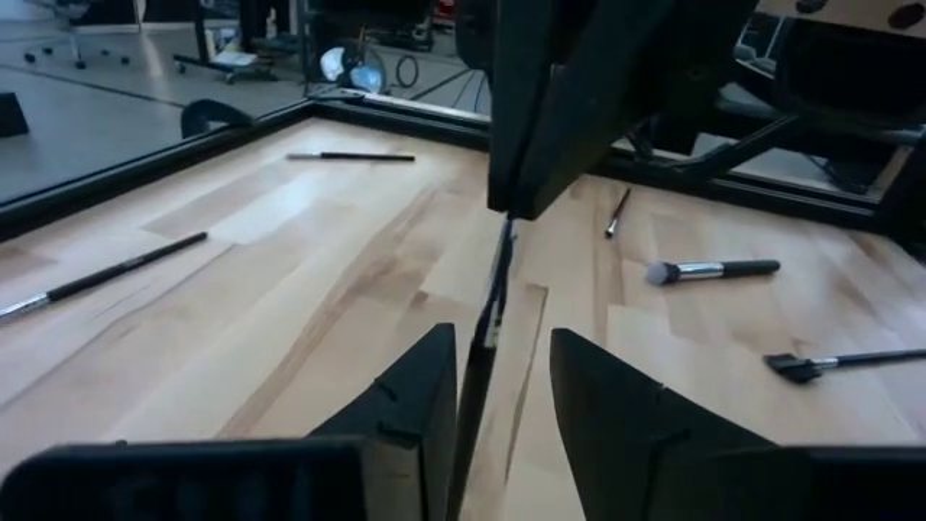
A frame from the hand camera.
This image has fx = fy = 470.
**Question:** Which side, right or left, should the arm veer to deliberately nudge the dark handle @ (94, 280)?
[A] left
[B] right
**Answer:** [A]

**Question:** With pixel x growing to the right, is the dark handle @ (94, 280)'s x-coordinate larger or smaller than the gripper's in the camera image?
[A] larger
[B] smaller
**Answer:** [B]

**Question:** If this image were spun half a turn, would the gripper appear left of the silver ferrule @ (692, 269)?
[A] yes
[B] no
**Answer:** [B]

